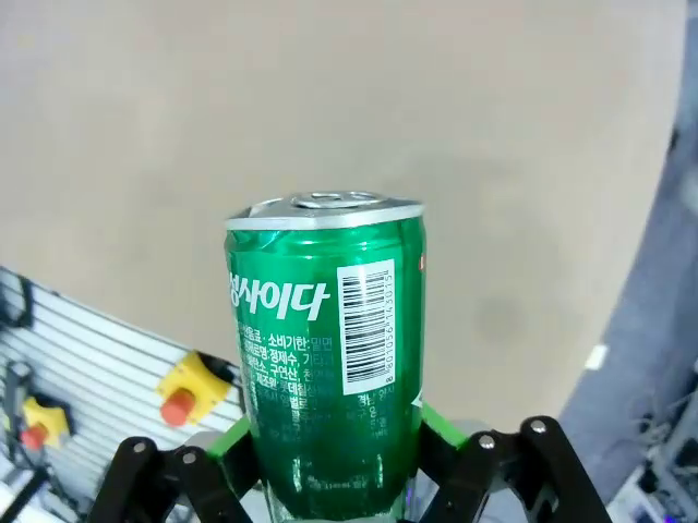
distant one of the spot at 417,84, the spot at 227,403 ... spot at 227,403
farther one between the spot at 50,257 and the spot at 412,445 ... spot at 50,257
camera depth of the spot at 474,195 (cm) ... 31.7
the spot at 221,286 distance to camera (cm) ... 33.9
